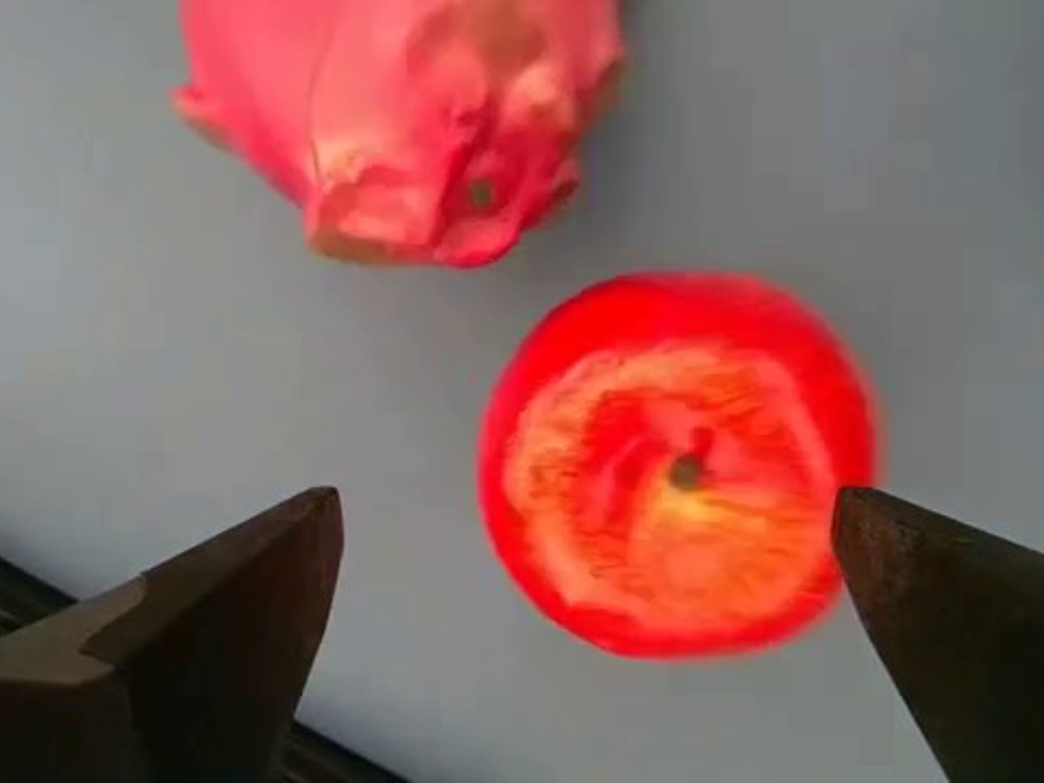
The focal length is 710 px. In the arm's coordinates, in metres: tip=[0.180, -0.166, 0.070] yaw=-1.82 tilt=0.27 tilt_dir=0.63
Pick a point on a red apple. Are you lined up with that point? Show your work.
Red apple: pixel (673, 462)
Spot straight below the gripper: (593, 487)
Error right in the image ≈ 0.013 m
Error up in the image ≈ 0.004 m
Image right, in the arm's axes = (cos(yaw), sin(yaw)) = (cos(-1.82), sin(-1.82)) = (-0.247, -0.969)
Image up, in the arm's axes = (-sin(yaw), cos(yaw)) = (0.969, -0.247)
Move = error right · image right + error up · image up = 0.013 · (-0.247, -0.969) + 0.004 · (0.969, -0.247) = (0.001, -0.014) m
New position = tip + move = (0.180, -0.166) + (0.001, -0.014) = (0.181, -0.180) m
Length of the move = √(0.001² + (-0.014)²) = 0.014 m
Lined up (within 0.02 m)? 0.014 < 0.02, so yes
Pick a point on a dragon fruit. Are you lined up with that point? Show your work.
Dragon fruit: pixel (401, 109)
Spot straight below the gripper: (593, 487)
Error right in the image ≈ -0.030 m
Error up in the image ≈ 0.064 m
Image right, in the arm's axes = (cos(yaw), sin(yaw)) = (cos(-1.82), sin(-1.82)) = (-0.247, -0.969)
Image up, in the arm's axes = (-sin(yaw), cos(yaw)) = (0.969, -0.247)
Move = error right · image right + error up · image up = -0.030 · (-0.247, -0.969) + 0.064 · (0.969, -0.247) = (0.069, 0.013) m
New position = tip + move = (0.180, -0.166) + (0.069, 0.013) = (0.249, -0.153) m
Length of the move = √(0.069² + 0.013²) = 0.070 m
Lined up (within 0.02 m)? 0.070 ≥ 0.02, so no
